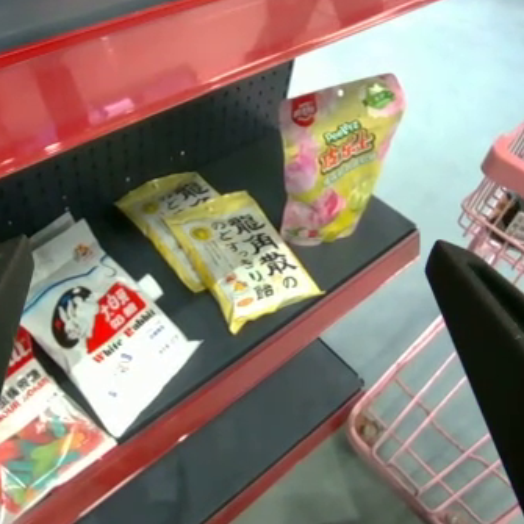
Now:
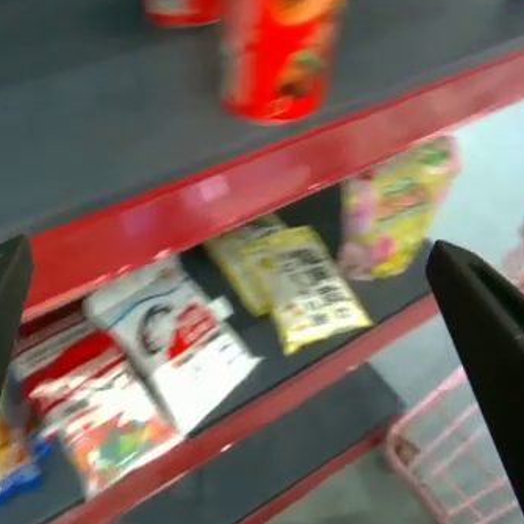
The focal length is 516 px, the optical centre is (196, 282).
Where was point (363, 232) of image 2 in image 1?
[306, 188]
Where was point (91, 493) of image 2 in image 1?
[4, 521]
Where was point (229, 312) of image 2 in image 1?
[159, 291]
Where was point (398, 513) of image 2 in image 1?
[367, 497]
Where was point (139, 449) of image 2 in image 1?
[60, 463]
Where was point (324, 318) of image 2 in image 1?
[270, 289]
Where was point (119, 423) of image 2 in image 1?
[35, 431]
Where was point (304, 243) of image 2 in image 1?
[241, 209]
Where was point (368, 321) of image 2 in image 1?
[318, 289]
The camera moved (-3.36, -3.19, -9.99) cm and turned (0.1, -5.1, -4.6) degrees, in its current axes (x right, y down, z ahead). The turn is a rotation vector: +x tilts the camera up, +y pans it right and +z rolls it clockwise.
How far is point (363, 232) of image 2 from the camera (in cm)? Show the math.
In image 1: (306, 188)
Lens distortion: small
Without the rotation = (306, 188) rotated by (-0.1, 5.1, 4.6) degrees = (362, 198)
Parallax in y = 198 − 232 = -34 px
Pixels from centre = 198 − 282 = -84 px
Depth = (focal length × move down − pixels from centre × move ahead) / parallax = (516 × (-3.19) − (-84) × (-9.99)) / (-34) = (-1646.04 − 839.16) / (-34) = -2485.2 / (-34) = 73.1 cm
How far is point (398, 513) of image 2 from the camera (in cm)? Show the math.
In image 1: (367, 497)
Lens distortion: small
Without the rotation = (367, 497) rotated by (-0.1, 5.1, 4.6) degrees = (401, 521)
Parallax in y = 521 − 513 = 8 px, too small to triangulate
Depth ≈ 107.2 cm
